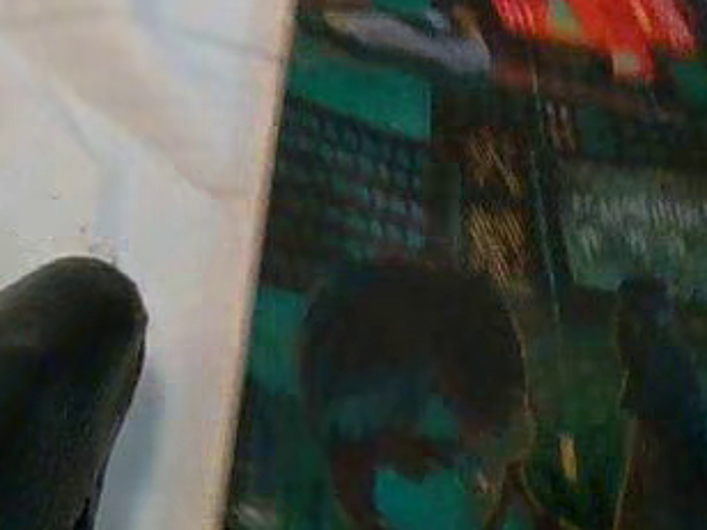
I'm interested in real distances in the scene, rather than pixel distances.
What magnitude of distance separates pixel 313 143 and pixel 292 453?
47 mm

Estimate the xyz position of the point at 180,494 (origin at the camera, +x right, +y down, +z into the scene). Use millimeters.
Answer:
(-21, 27, 113)

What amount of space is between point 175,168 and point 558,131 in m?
0.059

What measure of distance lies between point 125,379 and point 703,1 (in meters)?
0.126

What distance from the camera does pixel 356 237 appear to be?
131mm

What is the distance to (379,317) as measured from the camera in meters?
0.125

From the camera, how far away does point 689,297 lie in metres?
0.133

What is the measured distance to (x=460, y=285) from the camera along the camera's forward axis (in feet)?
0.422

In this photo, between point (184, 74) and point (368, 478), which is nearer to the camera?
point (368, 478)

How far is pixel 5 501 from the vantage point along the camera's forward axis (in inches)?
2.61

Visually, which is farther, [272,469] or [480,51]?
[480,51]

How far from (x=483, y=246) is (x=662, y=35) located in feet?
0.190

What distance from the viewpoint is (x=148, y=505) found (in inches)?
4.40

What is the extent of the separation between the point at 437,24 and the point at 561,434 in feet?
0.233

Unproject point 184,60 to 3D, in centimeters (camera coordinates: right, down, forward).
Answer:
(-2.6, -3.2, 14.5)

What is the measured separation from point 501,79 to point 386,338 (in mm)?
51

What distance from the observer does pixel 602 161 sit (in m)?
0.144

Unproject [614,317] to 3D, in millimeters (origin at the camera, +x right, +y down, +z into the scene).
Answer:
(36, 7, 129)

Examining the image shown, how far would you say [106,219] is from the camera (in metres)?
0.131

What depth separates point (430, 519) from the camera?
115 mm
